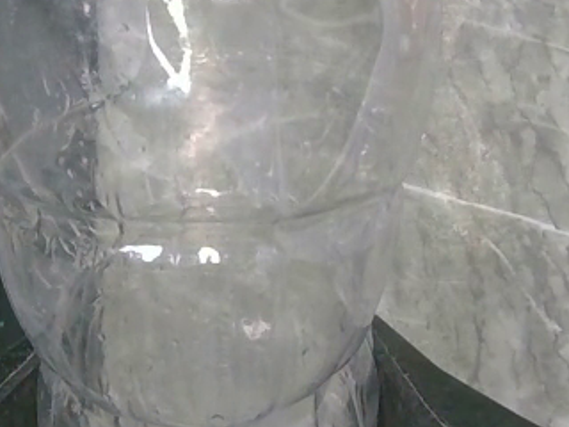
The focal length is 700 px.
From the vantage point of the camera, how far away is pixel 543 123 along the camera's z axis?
297 millimetres

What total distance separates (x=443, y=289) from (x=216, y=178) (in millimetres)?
191

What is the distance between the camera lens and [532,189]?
29.1 centimetres

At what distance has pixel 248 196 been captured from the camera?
0.114 meters

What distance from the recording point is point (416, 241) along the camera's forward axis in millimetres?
291

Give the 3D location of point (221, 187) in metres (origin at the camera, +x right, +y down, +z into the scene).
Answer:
(-0.010, -0.004, 0.113)

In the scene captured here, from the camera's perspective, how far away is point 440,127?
0.987 feet

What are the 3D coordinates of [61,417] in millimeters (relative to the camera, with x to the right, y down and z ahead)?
(-38, 35, 116)

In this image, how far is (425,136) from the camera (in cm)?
30.0

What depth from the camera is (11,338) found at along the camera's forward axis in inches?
11.68

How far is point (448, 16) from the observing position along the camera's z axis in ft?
1.024

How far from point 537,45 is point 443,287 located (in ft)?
0.366

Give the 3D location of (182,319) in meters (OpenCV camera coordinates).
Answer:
(-0.017, 0.017, 0.114)

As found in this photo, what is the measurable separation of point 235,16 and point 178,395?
62 millimetres

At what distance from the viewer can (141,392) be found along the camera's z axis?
115 mm
